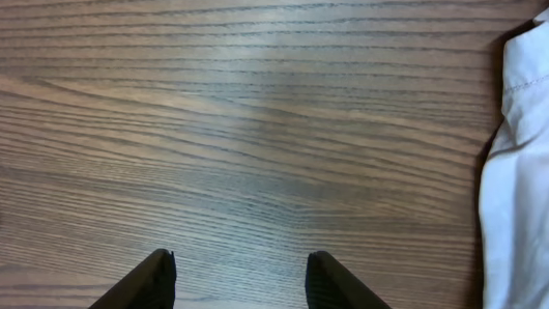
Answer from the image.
> Give the horizontal offset in the image from the fingertips to the cream garment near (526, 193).
I'd say 17.9 cm to the right.
> Checking: how far is the cream garment from my camera right now?
The cream garment sits about 20.8 cm away.
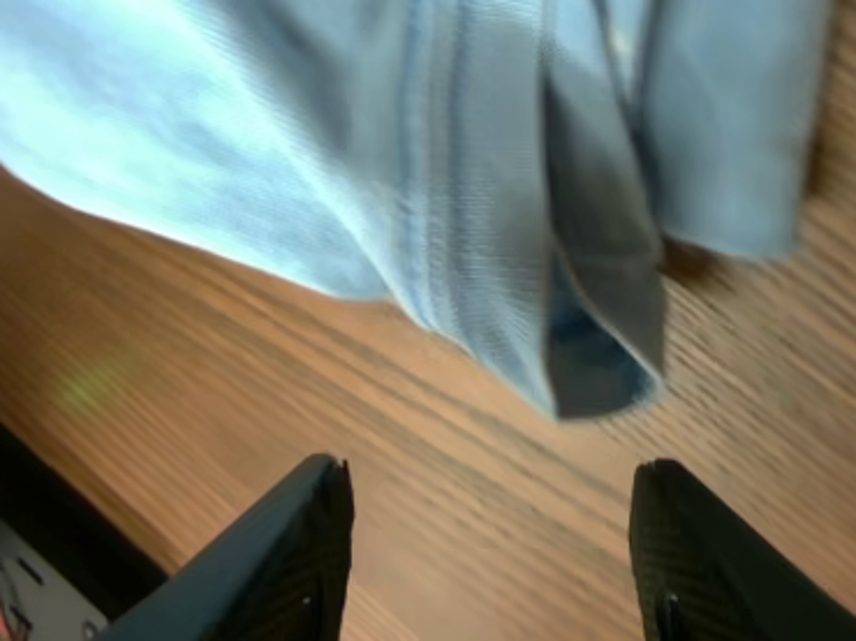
> Give the horizontal offset in the image from the fingertips to the blue fabric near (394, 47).
I'd say 1.6 cm to the left.
> Checking: how far is the blue fabric from my camera right now?
The blue fabric sits about 12.6 cm away.
